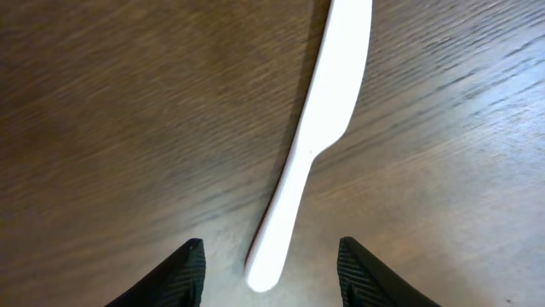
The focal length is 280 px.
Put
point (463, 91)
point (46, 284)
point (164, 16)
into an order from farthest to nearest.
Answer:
1. point (46, 284)
2. point (463, 91)
3. point (164, 16)

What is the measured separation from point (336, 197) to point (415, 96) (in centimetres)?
6.2

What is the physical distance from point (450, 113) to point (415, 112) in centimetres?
1.8

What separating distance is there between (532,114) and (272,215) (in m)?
0.138

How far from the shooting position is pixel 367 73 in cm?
11.9

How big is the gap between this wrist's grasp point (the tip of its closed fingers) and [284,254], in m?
0.071

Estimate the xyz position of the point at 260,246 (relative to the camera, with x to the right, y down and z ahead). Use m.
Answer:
(-0.007, 0.052, 0.157)

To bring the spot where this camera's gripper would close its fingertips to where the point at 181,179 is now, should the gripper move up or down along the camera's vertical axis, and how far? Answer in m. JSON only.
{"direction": "up", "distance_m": 0.021}

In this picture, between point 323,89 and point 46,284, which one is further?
point 46,284

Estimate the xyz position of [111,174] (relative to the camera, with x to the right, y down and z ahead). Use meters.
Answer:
(-0.077, 0.010, 0.132)

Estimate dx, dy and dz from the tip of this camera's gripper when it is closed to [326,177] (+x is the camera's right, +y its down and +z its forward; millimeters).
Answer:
(28, -22, 46)

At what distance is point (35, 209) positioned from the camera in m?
0.138

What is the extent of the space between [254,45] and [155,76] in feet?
0.140

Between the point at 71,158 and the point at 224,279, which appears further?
the point at 224,279

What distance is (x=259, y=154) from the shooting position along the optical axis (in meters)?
0.133

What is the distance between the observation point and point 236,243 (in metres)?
0.157

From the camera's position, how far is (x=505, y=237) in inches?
6.72

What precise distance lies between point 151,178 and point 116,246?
51mm

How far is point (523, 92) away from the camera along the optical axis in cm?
12.8

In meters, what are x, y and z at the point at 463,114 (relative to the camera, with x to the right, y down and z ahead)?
(0.091, -0.019, 0.131)

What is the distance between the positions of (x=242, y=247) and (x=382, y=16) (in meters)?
0.134

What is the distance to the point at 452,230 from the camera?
0.541 ft

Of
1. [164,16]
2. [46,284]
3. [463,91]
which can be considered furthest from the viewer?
[46,284]

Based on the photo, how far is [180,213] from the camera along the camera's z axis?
14.5 centimetres

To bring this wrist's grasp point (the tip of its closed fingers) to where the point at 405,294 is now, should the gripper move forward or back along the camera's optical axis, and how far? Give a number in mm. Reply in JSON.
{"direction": "back", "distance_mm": 37}

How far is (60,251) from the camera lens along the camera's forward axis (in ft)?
0.498

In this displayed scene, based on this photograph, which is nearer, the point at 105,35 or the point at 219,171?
the point at 105,35
